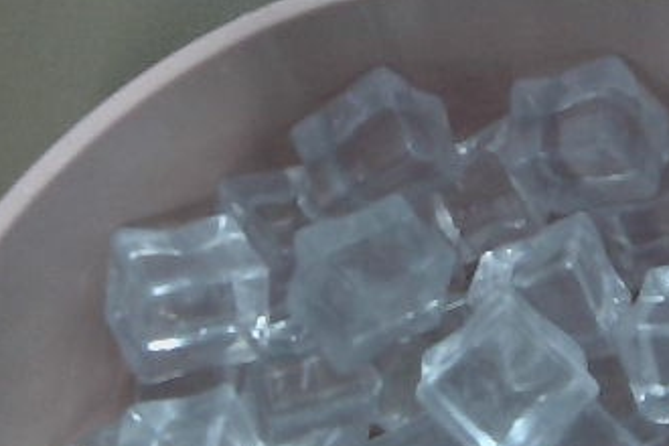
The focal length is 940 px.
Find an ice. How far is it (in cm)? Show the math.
Pixel: (359, 280)
Endpoints: (291, 316), (443, 239)
Size in pixels = √((443 − 291)² + (316 − 239)²) = 170 px
Real size ≈ 3.2 cm
Distance from the camera = focal length × real size / size in pixels = 940 × 3.2 / 170 = 17.7 cm
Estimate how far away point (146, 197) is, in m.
0.16
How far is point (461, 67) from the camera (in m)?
0.18
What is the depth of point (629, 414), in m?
0.17
